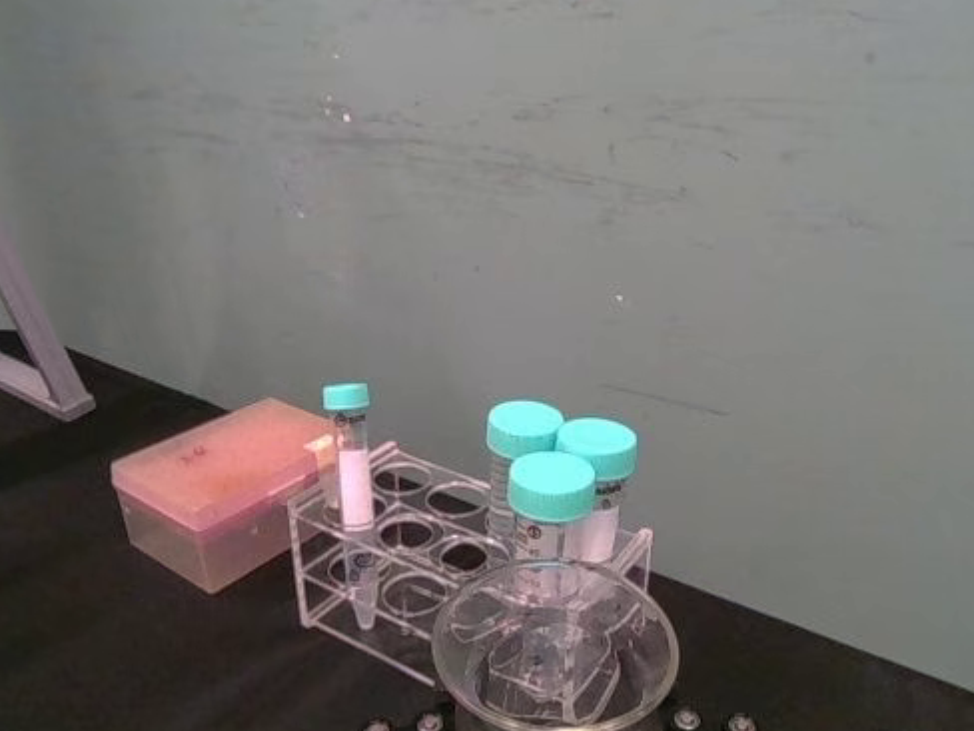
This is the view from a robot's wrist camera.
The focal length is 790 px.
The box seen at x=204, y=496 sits four hundred twenty millimetres from the camera.
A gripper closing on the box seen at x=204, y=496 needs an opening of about one hundred eighteen millimetres.
